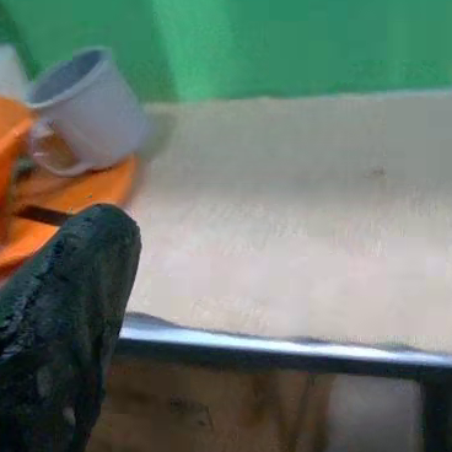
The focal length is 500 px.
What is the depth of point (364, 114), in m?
0.481
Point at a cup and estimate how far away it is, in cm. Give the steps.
Position in the image: (81, 98)
Edges: (30, 145), (130, 89)
Apparent span = √((130 - 30)² + (145 - 89)²) = 115 px
Real span ≈ 9.6 cm
Depth = focal length · real span / apparent span = 500 · 9.6 / 115 = 41.7 cm
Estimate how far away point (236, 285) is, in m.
0.307
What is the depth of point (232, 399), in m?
0.546
